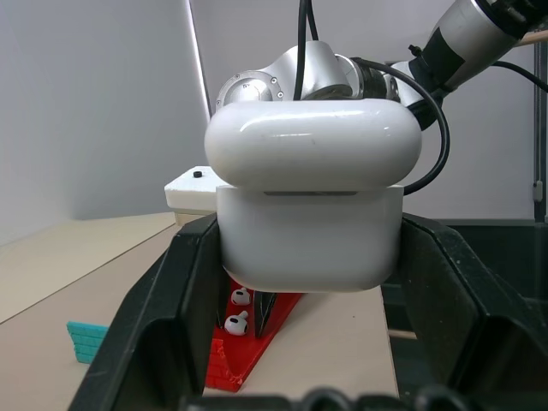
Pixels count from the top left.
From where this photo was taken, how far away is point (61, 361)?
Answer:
252 millimetres
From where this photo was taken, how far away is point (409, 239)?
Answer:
84 millimetres
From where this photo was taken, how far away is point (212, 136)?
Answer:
75 millimetres
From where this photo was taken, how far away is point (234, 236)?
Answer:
86 millimetres
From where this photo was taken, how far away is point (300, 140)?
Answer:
72 millimetres
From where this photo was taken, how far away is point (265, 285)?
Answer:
88 millimetres
